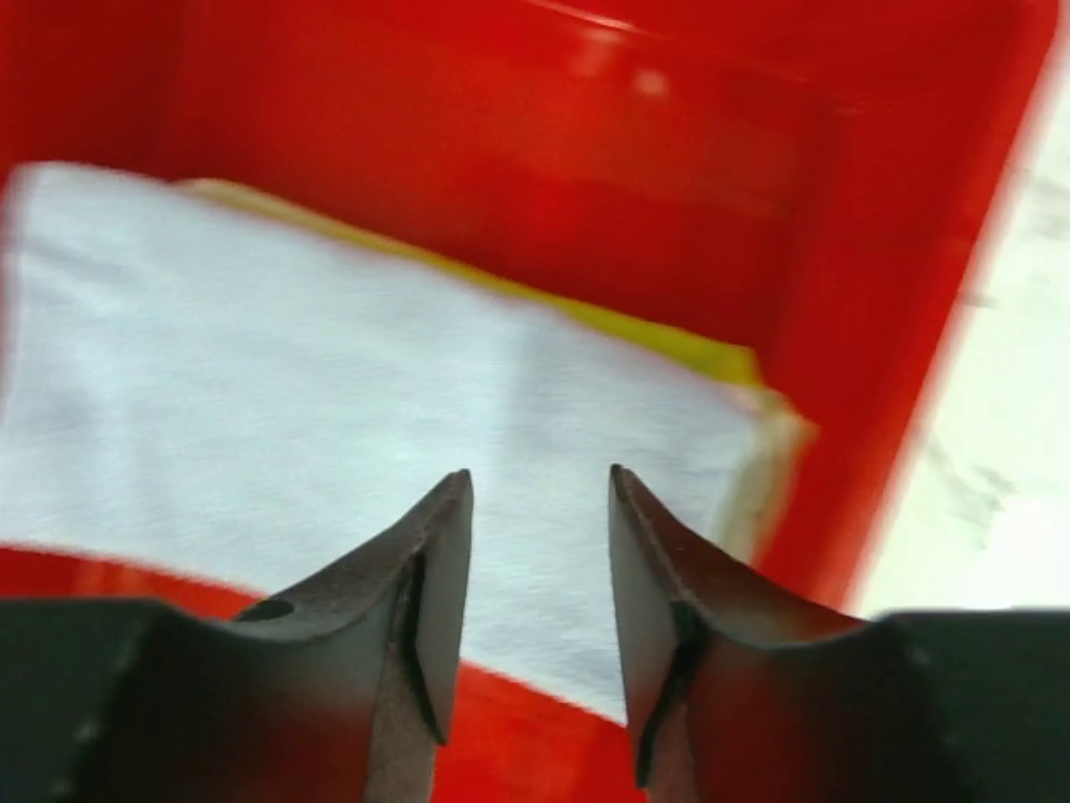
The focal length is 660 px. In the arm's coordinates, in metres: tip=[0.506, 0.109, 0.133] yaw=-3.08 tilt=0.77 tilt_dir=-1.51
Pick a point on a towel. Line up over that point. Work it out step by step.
Towel: pixel (243, 388)
Where the gripper would land: (541, 440)
Gap right in the image ~ -0.096 m
Gap up in the image ~ 0.018 m
Image right, in the arm's axes = (cos(yaw), sin(yaw)) = (cos(-3.08), sin(-3.08)) = (-0.998, -0.062)
Image up, in the arm's axes = (-sin(yaw), cos(yaw)) = (0.062, -0.998)
Move = gap right * image right + gap up * image up = -0.096 * (-0.998, -0.062) + 0.018 * (0.062, -0.998) = (0.097, -0.012) m
New position = tip + move = (0.506, 0.109) + (0.097, -0.012) = (0.603, 0.097) m
Length of the move = sqrt(0.097**2 + (-0.012)**2) = 0.098 m
Lined up before the move (within 0.02 m)? 0.098 >= 0.02, so no
